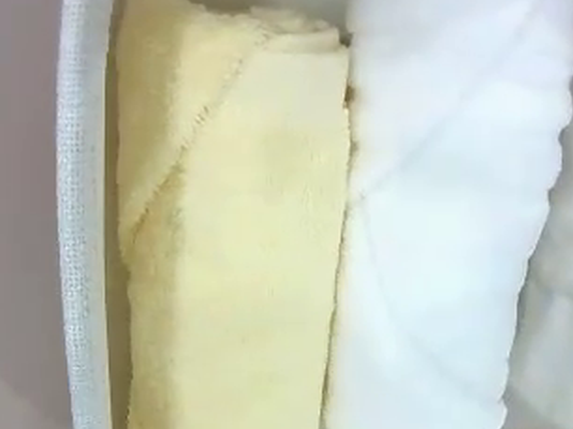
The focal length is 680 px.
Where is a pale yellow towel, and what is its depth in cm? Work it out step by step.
Position in the image: (221, 340)
Opposite edges: (125, 273), (337, 270)
Span in pixels = √((337 - 125)² + (273 - 270)²) = 212 px
Actual span ≈ 7.2 cm
Depth = focal length × actual span / span in pixels = 680 × 7.2 / 212 = 23.1 cm
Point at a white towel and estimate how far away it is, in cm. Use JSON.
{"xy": [446, 190], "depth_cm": 21.3}
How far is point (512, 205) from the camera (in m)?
0.222
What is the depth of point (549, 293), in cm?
31.2
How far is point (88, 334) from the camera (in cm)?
16.7
